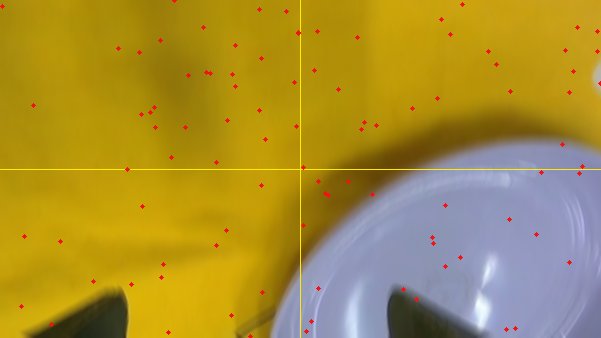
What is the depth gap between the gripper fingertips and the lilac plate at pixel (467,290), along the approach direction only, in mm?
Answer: Estimated 64 mm.
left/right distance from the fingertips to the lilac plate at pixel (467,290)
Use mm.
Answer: Best guess: 113 mm to the right.
